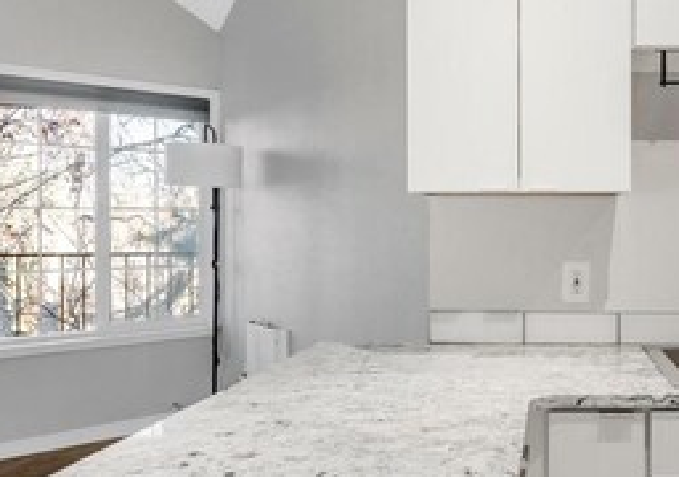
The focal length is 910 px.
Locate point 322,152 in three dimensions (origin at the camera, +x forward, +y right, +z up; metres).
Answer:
(4.70, -0.06, 0.43)

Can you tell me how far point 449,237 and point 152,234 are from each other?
10.3 ft

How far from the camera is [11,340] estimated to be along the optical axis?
497 cm

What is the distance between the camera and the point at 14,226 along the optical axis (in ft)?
16.8

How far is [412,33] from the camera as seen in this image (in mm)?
2263

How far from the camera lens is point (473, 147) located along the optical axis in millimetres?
2247

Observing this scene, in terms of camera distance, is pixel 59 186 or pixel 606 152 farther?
pixel 59 186

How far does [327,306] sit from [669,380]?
2.83m

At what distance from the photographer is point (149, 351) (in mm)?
5352

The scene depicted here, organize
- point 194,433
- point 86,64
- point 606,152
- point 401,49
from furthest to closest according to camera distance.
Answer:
point 86,64, point 401,49, point 606,152, point 194,433

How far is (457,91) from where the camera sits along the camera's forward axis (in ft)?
7.40

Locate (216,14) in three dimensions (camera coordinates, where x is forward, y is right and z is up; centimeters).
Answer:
(526, -64, 123)

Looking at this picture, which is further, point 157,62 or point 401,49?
point 157,62

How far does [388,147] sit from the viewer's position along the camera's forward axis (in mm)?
4370

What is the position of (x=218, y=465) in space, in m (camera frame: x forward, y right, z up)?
(1.33, -0.16, -0.32)

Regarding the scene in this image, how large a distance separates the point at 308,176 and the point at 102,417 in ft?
5.72

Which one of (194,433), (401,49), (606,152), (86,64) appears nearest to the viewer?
(194,433)

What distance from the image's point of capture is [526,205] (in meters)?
2.51

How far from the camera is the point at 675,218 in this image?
241 centimetres

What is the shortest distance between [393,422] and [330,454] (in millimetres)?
228

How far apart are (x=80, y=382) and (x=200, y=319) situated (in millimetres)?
713

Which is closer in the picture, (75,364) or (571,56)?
(571,56)

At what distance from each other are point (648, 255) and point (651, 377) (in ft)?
1.89
